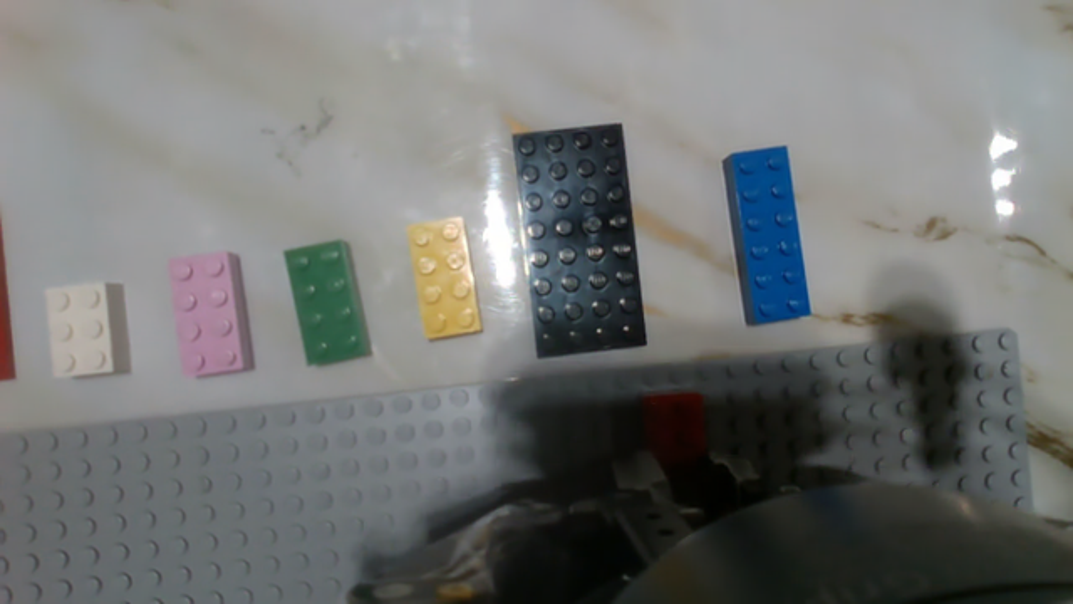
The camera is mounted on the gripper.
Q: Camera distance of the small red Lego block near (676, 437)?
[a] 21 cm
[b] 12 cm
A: [a] 21 cm
